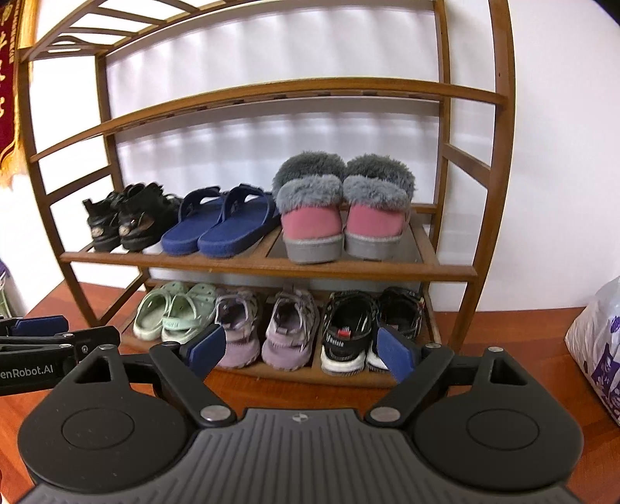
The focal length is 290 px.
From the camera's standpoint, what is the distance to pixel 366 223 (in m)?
0.31

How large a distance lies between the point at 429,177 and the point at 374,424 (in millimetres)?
493

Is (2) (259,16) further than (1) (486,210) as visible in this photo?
Yes

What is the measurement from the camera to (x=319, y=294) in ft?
1.98

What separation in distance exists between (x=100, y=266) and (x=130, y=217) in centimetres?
51.9

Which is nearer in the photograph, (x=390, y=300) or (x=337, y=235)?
(x=337, y=235)

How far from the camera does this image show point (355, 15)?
1.108ft

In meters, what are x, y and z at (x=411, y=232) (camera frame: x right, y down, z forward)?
(0.158, -0.039, 0.399)

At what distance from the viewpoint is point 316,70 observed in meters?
0.40

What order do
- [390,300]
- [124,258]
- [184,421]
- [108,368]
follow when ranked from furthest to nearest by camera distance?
[390,300] → [124,258] → [108,368] → [184,421]

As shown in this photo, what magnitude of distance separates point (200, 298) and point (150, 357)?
1.607 feet

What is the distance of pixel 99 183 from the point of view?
1.911ft

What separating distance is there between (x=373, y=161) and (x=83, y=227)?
80.8cm

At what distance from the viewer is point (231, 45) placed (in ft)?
1.29

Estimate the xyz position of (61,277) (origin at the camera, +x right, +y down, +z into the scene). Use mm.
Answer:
(-915, 68, 812)

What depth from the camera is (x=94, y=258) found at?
1.252 feet

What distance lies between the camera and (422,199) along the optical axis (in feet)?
1.58
